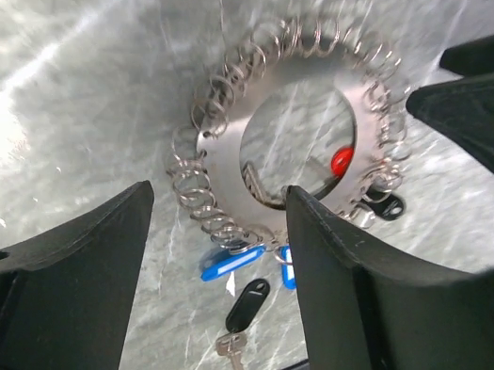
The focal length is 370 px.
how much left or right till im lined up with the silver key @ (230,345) Best guess: 0.2 inches right.
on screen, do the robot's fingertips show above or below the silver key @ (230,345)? In the photo, the robot's fingertips are above the silver key @ (230,345).
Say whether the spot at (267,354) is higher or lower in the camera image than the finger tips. The spot at (267,354) is lower in the camera image.
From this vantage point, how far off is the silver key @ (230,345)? Roughly 11.2 inches from the viewpoint.
